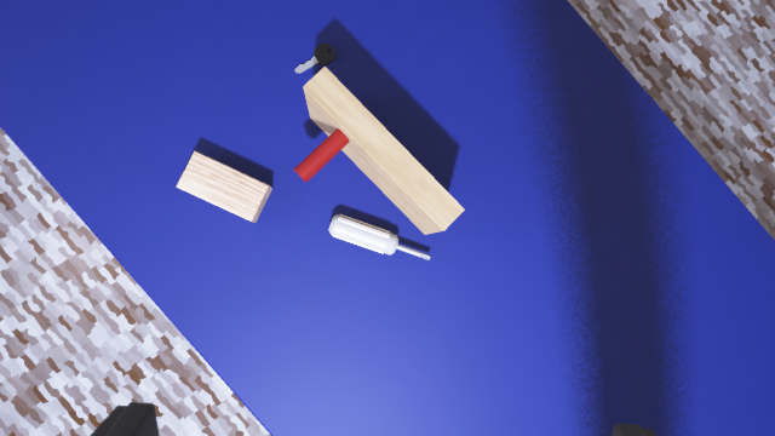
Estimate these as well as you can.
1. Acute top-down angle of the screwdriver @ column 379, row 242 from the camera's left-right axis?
19°
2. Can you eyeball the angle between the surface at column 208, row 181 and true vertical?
90°
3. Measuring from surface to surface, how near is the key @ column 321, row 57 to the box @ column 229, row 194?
4.4 inches
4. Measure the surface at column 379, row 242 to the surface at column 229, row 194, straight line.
5.6 inches
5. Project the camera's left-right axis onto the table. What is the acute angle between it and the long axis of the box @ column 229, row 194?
25°
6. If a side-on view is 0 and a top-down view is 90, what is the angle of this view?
83°
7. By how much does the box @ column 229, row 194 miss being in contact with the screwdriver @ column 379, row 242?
2.5 inches
